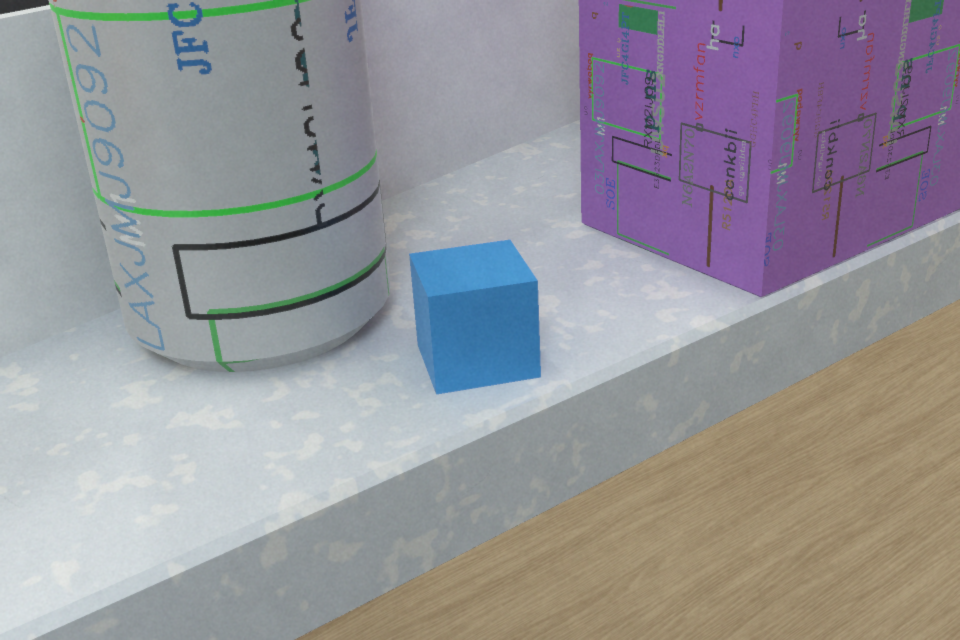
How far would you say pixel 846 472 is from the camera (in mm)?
1635

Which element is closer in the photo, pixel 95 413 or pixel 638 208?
pixel 95 413

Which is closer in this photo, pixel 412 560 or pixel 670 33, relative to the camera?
pixel 412 560

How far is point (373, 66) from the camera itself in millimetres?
313

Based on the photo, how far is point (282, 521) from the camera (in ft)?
0.626

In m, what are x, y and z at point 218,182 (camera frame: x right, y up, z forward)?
(-0.052, 0.027, 0.212)

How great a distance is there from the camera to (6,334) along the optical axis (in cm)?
25.0

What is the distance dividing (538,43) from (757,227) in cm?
14.5

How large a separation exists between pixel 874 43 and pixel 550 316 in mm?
99

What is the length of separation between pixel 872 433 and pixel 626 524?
0.472 meters

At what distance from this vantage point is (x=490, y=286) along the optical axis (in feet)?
0.711

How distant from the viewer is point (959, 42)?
0.882 ft

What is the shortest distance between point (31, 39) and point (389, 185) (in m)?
0.121

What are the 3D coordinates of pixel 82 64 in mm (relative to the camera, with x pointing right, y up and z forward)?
(-78, 50, 209)

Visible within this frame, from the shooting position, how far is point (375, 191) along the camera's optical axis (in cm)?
24.1

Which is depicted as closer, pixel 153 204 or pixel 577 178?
pixel 153 204

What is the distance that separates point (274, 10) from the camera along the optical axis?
0.663 ft
